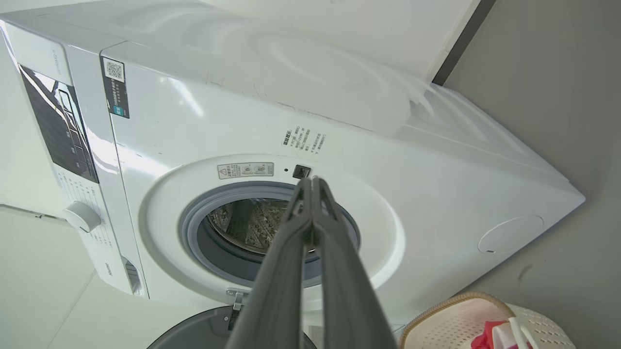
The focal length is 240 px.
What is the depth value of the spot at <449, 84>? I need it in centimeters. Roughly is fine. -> 81cm
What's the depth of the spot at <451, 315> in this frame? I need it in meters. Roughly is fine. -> 0.46m
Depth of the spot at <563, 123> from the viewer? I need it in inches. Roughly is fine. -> 18in
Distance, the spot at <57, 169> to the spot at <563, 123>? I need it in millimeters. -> 887mm
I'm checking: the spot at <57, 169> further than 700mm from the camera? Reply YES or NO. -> NO
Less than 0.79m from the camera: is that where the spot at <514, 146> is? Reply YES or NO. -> YES
